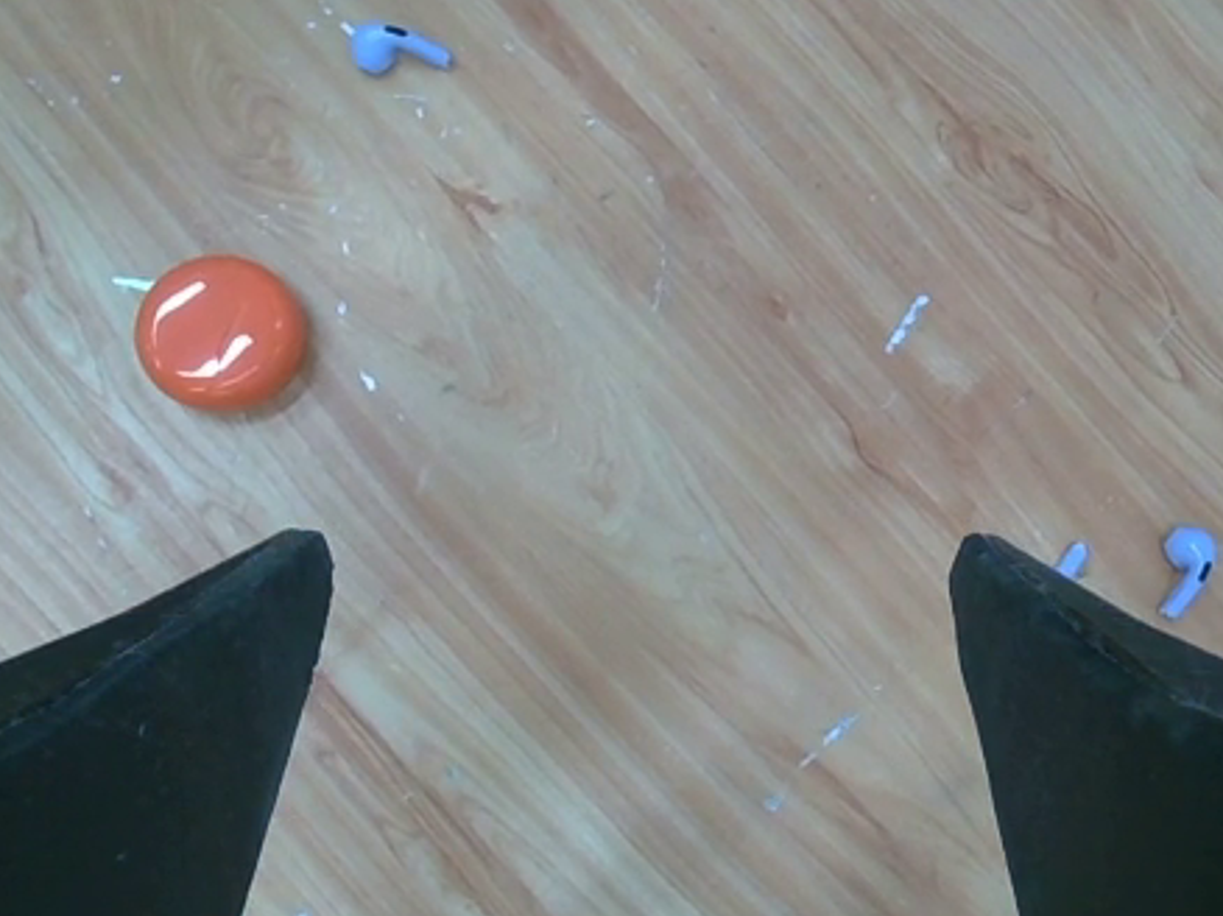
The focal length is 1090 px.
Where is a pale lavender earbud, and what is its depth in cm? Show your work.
Location: (1190, 551)
Endpoints: (1187, 606), (1193, 528)
Size in the image = √((1193 − 1187)² + (606 − 528)²) = 78 px
True size ≈ 2.7 cm
Distance from the camera = focal length × true size ÷ size in the image = 1090 × 2.7 ÷ 78 = 37.7 cm
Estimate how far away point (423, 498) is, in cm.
35.0
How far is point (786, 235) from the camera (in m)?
0.39
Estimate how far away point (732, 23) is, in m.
0.40
